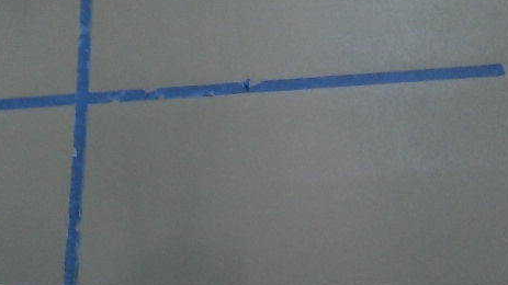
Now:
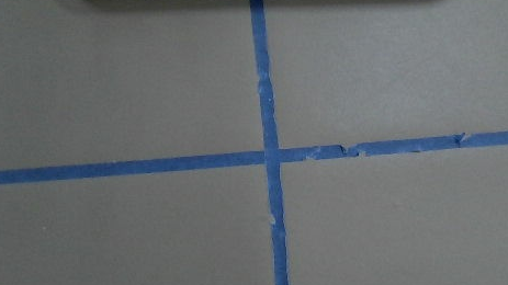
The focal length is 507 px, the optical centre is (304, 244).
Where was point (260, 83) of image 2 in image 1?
[80, 36]
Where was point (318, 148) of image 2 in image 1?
[123, 92]
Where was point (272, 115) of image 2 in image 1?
[86, 63]
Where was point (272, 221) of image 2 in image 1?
[74, 154]
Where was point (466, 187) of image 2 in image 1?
[249, 127]
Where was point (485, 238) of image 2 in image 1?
[259, 171]
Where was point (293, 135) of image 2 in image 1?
[102, 80]
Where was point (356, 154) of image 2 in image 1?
[155, 97]
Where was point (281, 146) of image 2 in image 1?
[90, 90]
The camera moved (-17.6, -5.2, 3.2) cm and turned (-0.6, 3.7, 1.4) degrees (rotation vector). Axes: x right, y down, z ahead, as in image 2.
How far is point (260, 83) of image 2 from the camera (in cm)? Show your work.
In image 1: (80, 36)
Lens distortion: small
With the camera's turn undone = (80, 36) rotated by (0.6, -3.7, -1.4) degrees = (33, 29)
Shift in x = 33 - 260 = -227 px
Pixels from centre = 33 - 304 = -271 px
Depth = (focal length · move right - pixels from centre · move ahead) / shift = (507 · (-17.6) - (-271) · 3.2) / (-227) = (-8923.2 - (-867.2)) / (-227) = -8056 / (-227) = 35.5 cm
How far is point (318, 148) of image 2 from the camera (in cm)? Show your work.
In image 1: (123, 92)
Lens distortion: small
With the camera's turn undone = (123, 92) rotated by (0.6, -3.7, -1.4) degrees = (81, 87)
Shift in x = 81 - 318 = -237 px
Pixels from centre = 81 - 304 = -223 px
Depth = (focal length · move right - pixels from centre · move ahead) / shift = (507 · (-17.6) - (-223) · 3.2) / (-237) = (-8923.2 - (-713.6)) / (-237) = -8209.6 / (-237) = 34.6 cm
